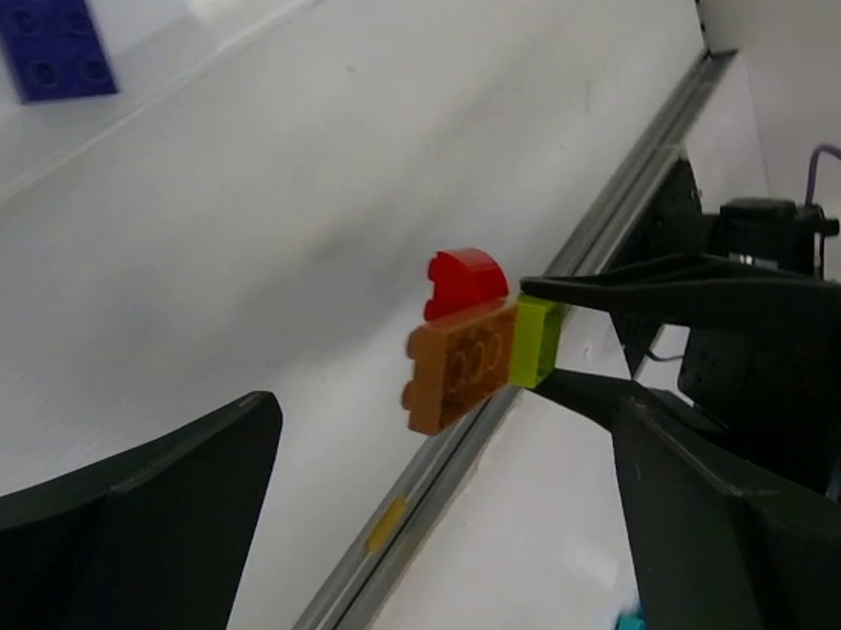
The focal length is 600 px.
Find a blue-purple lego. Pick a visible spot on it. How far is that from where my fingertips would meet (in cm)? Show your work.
Where the fingertips would meet: pixel (438, 410), depth ≈ 14.9 cm
Blue-purple lego: pixel (39, 11), depth ≈ 20.2 cm
Forward = object depth − fingertip depth = 20.2 − 14.9 = 5.3 cm
Right of the fingertips ≈ -13.8 cm
Down from the fingertips ≈ -12.9 cm
Distance = √(forward² + right² + down²) = √(5.3² + (-13.8)² + (-12.9)²) = 19.6 cm
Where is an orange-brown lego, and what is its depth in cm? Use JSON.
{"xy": [460, 351], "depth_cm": 18.4}
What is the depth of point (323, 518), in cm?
32.8
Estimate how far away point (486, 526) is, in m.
0.425
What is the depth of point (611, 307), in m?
0.221
